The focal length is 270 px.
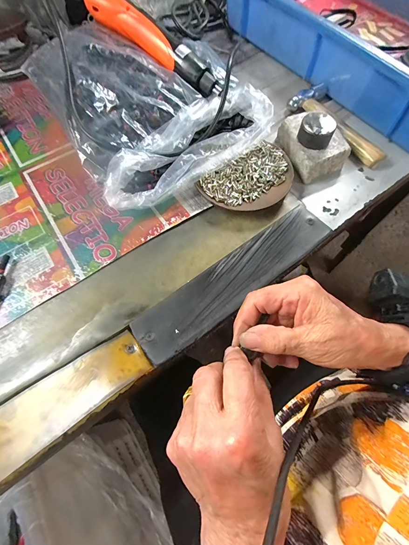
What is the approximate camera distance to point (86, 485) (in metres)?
0.39

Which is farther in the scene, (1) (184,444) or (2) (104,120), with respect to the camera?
(2) (104,120)

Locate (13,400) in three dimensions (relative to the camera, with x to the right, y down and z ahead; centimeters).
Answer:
(-16.2, 10.9, 22.8)

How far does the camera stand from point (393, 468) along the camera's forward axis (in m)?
0.19

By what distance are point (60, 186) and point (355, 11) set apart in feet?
2.01

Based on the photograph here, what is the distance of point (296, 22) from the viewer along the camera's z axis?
0.36 m

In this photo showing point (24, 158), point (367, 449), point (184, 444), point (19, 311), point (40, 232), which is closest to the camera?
point (184, 444)

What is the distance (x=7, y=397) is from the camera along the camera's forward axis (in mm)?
228

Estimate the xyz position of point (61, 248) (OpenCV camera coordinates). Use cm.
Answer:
(-15.6, -2.6, 29.3)

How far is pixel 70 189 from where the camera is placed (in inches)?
12.94

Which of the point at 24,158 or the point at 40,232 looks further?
the point at 24,158

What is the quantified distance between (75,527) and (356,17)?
0.91 metres

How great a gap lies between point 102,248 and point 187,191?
0.12m

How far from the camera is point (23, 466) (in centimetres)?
21.1

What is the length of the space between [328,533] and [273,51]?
589 millimetres

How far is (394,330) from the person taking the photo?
22.0 centimetres

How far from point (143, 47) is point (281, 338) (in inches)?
15.59

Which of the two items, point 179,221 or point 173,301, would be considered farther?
point 179,221

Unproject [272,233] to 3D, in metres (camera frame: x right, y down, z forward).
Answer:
(0.073, -0.042, 0.289)

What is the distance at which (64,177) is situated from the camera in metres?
0.34

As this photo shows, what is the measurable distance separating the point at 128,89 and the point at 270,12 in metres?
0.25

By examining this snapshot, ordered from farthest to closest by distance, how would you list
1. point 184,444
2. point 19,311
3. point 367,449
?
point 19,311
point 367,449
point 184,444

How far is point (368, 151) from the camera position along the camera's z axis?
0.34 meters
